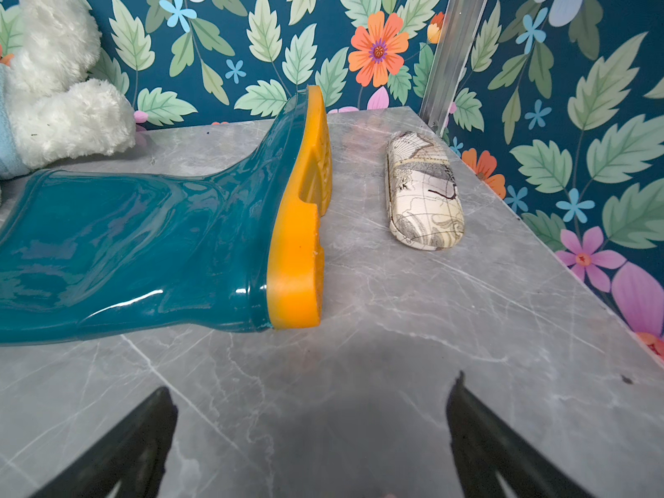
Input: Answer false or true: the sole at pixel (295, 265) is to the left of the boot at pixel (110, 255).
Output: false
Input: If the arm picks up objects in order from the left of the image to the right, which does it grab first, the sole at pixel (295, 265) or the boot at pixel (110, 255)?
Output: the boot
